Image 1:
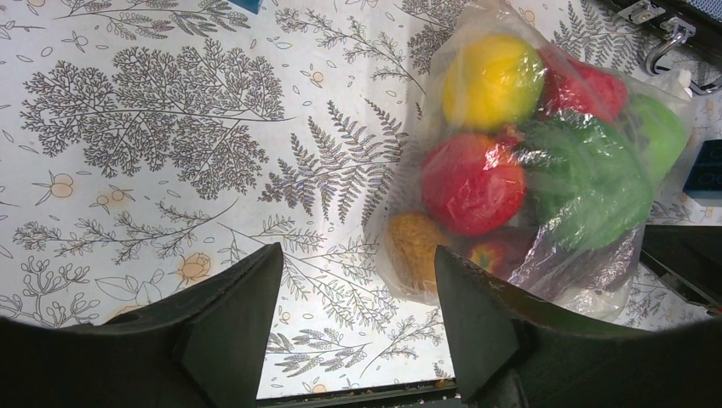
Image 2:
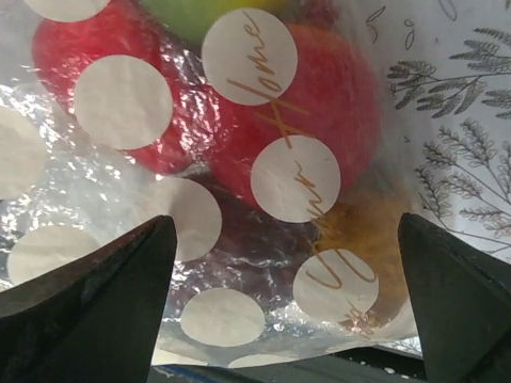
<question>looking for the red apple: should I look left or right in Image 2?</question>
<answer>left</answer>
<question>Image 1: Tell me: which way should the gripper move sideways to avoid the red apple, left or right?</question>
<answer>left</answer>
